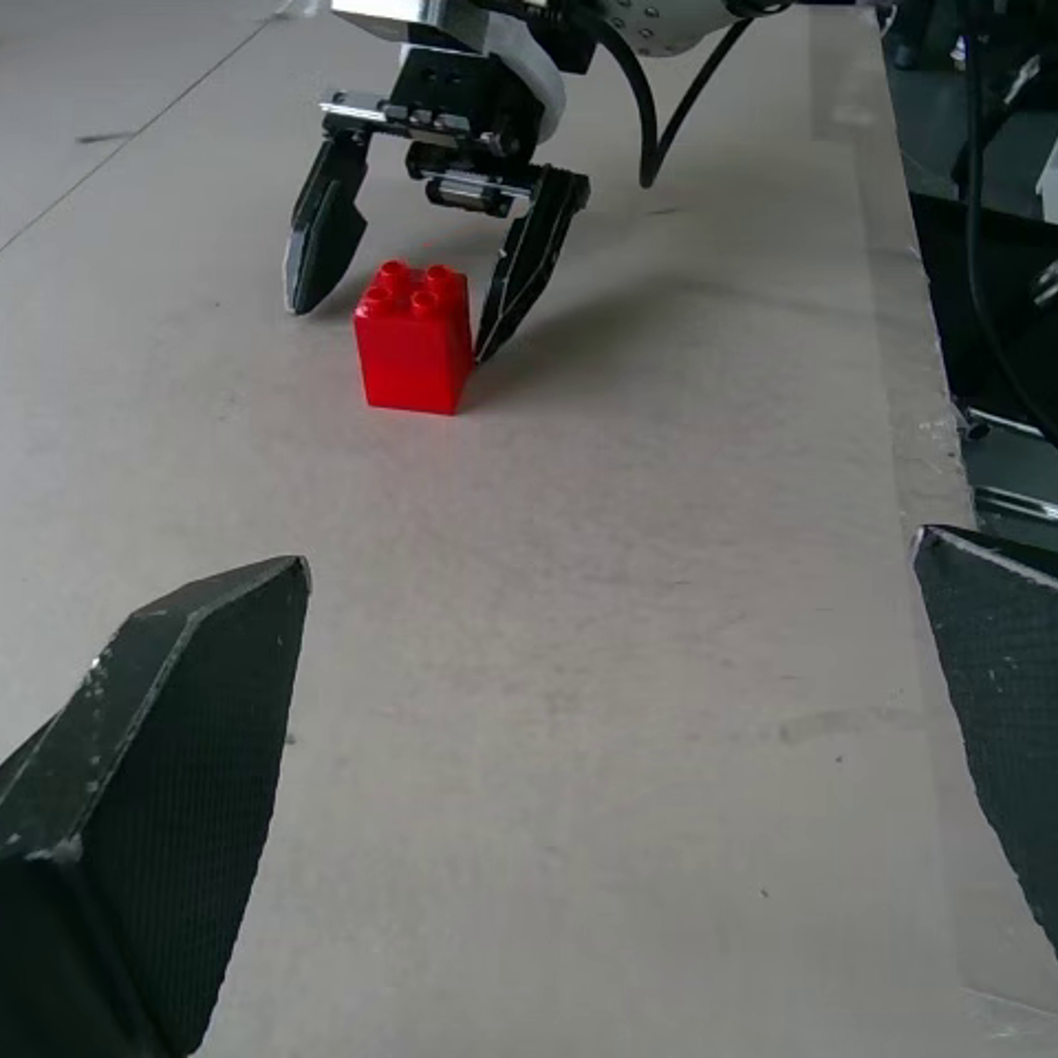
The red cube at 411,336 sits 278 millimeters from the camera.
A grasp on the red cube at 411,336 requires a jaw opening of about 39 millimeters.
